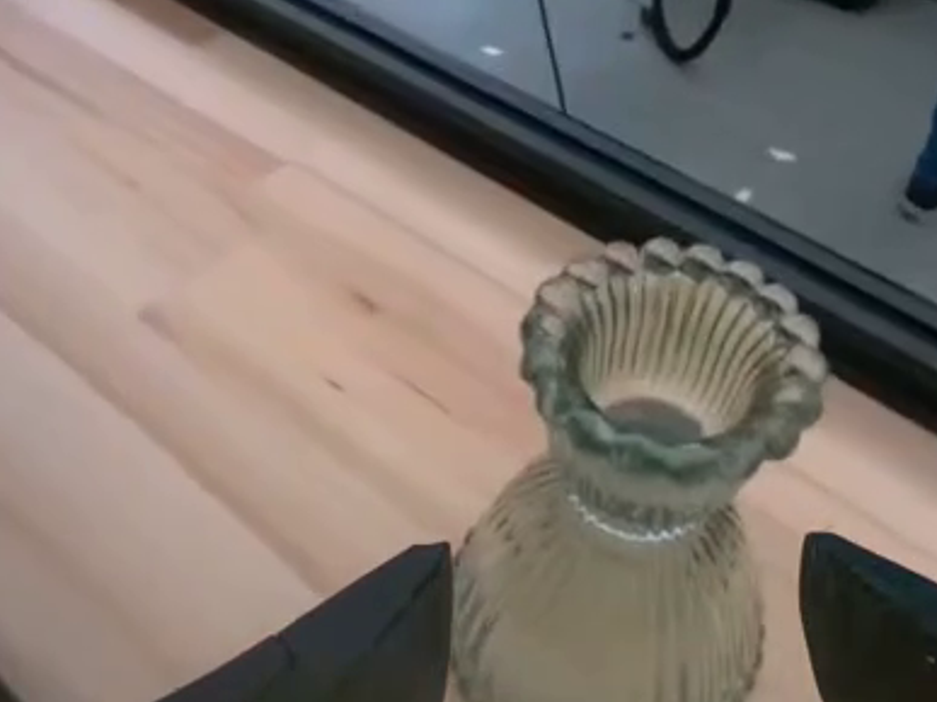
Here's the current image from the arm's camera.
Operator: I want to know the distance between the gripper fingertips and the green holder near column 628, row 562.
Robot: 1.7 cm.
